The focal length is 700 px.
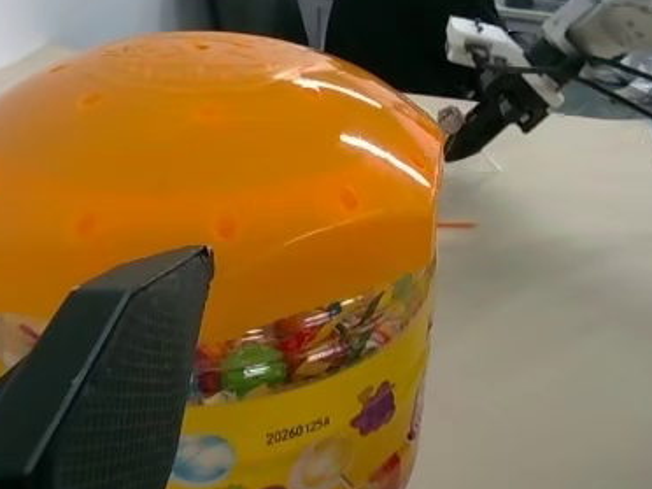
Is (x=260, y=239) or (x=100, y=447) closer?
(x=100, y=447)

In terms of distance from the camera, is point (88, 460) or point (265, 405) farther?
point (265, 405)

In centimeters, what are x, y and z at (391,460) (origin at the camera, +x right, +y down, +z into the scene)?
(2.0, 6.5, 20.6)

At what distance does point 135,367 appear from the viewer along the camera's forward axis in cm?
7.5

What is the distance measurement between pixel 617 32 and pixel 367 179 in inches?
15.89

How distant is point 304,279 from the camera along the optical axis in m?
0.152

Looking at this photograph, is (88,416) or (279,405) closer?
(88,416)

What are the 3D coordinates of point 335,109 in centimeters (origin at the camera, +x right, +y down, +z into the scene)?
(0.3, -3.5, 17.7)

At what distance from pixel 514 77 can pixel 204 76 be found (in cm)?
40.2

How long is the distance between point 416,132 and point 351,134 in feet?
0.090

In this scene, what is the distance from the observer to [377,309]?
169 mm

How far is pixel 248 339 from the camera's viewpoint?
0.502ft

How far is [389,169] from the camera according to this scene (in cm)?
17.1

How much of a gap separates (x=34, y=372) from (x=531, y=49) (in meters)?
0.532

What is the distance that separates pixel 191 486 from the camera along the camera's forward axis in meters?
0.173

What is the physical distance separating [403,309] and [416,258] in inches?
0.57

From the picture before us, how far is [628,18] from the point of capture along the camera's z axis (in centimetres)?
46.9

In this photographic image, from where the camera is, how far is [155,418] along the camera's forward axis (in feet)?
0.263

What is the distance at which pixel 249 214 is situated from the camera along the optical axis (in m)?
0.149

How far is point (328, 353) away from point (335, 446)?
3.1 centimetres

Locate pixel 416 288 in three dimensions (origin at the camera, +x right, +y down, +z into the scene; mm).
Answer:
(24, 11, 178)
